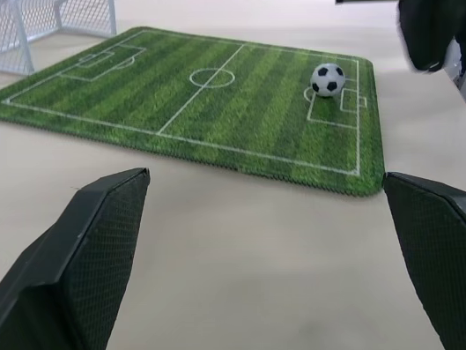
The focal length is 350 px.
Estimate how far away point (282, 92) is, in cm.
24.1
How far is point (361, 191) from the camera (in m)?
0.16
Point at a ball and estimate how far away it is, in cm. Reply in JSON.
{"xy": [328, 80], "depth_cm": 23.3}
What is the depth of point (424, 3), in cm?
19.8
